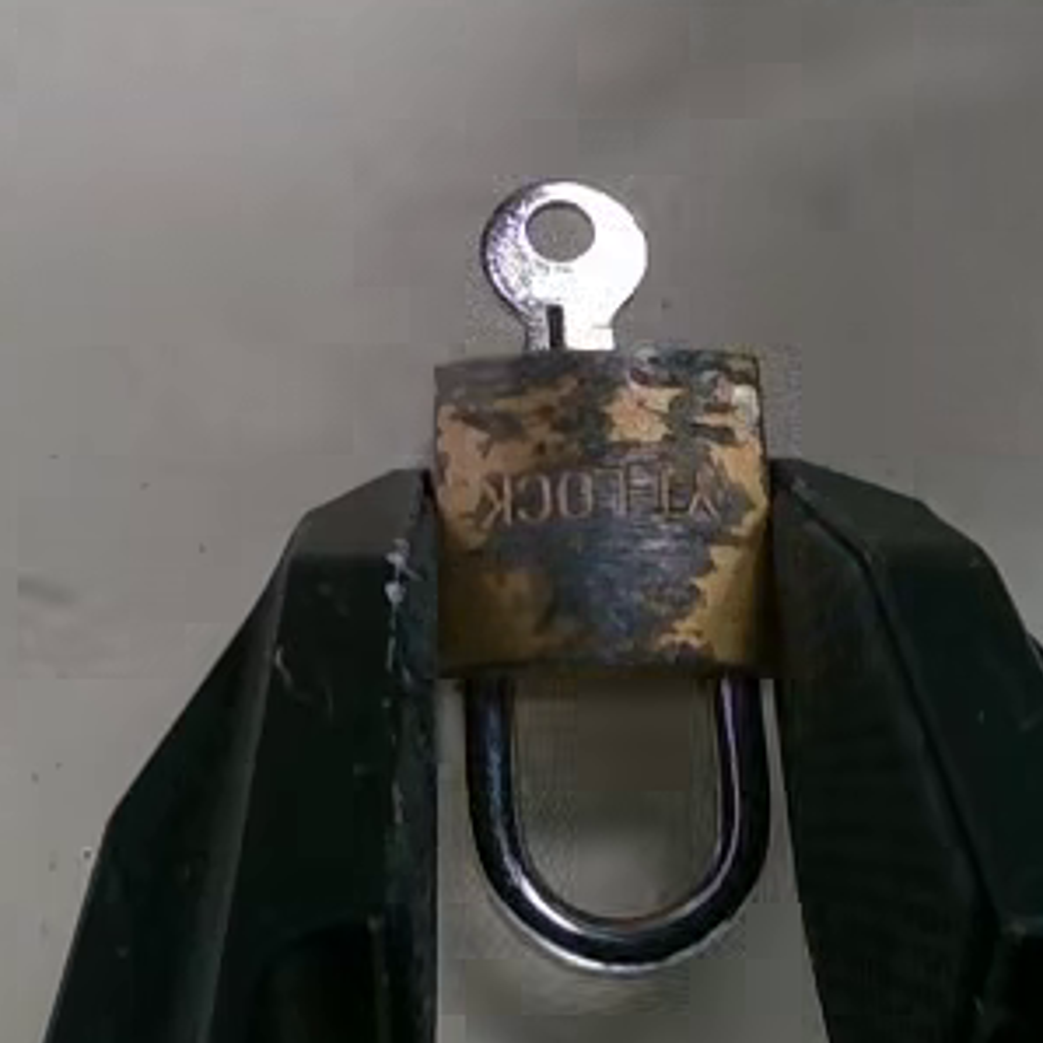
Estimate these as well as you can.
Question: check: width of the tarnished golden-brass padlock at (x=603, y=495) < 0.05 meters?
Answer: yes

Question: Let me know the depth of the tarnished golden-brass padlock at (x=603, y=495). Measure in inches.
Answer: 3.6 inches

